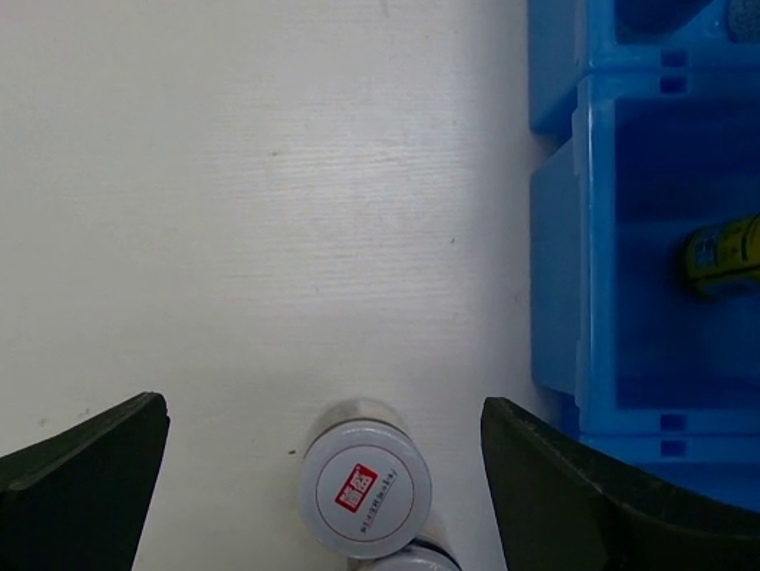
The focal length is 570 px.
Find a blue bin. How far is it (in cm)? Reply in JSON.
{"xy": [662, 161], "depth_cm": 31.8}
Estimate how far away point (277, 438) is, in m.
0.348
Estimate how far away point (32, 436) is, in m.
0.349
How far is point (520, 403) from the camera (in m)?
0.347
